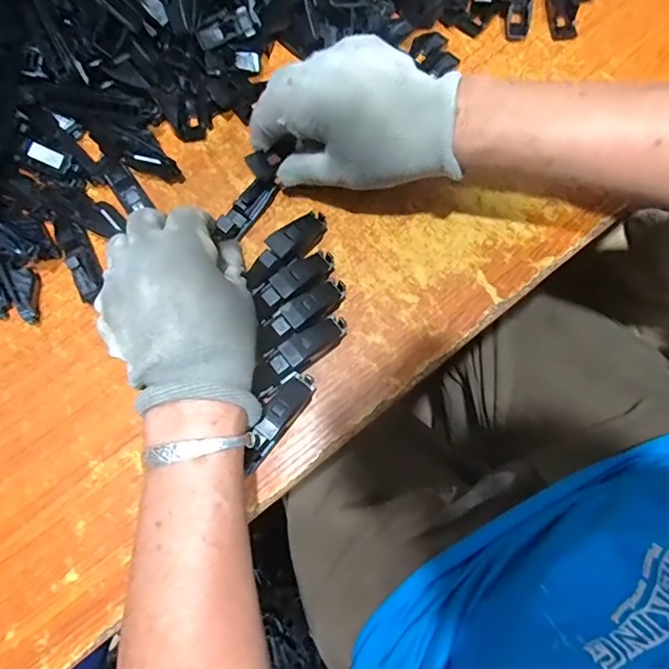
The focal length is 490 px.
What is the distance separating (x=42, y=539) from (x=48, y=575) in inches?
0.87

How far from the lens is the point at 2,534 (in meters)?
0.312

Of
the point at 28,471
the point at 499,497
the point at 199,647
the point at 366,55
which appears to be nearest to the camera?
the point at 199,647

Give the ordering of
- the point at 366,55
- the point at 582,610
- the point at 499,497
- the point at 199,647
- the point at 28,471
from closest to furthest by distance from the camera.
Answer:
the point at 199,647 → the point at 582,610 → the point at 366,55 → the point at 28,471 → the point at 499,497

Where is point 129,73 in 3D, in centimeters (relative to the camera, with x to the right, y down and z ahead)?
(-14.7, -18.7, 34.9)

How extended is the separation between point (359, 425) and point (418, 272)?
114 millimetres

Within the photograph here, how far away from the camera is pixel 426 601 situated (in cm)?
36.0

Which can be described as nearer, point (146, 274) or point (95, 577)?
point (146, 274)

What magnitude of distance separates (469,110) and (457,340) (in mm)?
142

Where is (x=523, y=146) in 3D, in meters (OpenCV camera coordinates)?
(0.105, -0.104, 0.270)

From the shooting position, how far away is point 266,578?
66.3 centimetres

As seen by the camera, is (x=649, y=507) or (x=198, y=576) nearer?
(x=198, y=576)

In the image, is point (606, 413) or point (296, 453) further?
point (606, 413)

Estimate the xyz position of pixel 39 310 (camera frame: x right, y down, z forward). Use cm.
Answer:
(-20.9, -1.7, 34.3)

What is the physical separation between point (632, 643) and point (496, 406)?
251mm

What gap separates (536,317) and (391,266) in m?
0.214

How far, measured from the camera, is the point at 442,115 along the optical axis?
0.886ft

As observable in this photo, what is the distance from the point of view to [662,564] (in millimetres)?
239

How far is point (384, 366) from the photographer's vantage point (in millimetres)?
326

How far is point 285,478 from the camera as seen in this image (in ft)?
1.024

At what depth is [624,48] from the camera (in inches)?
14.99

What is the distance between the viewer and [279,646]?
0.636 meters

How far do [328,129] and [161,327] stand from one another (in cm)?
14.9
